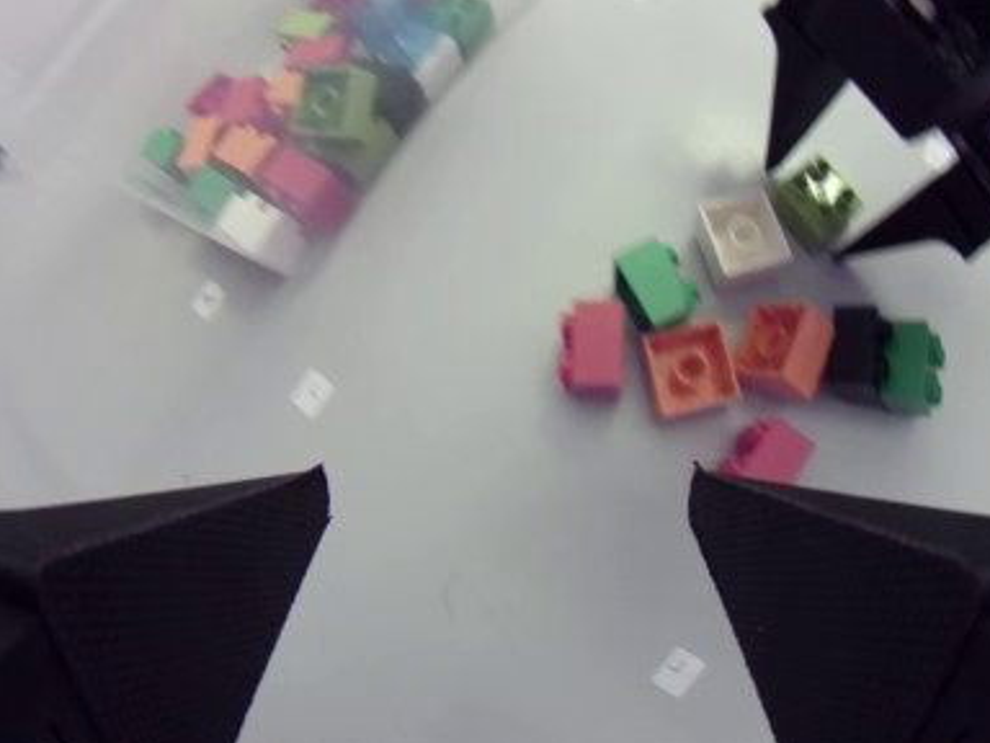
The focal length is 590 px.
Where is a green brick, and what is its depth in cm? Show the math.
Location: (661, 297)
Edges: (632, 248), (674, 322)
Size in the image = sqrt((674 - 632)**2 + (322 - 248)**2) = 85 px
Actual size ~ 3.2 cm
Depth = focal length * actual size / size in the image = 590 * 3.2 / 85 = 22.2 cm
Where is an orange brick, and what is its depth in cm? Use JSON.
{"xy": [785, 341], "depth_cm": 20.4}
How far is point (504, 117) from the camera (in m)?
0.279
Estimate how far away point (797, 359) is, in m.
0.195
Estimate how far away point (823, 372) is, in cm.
20.2
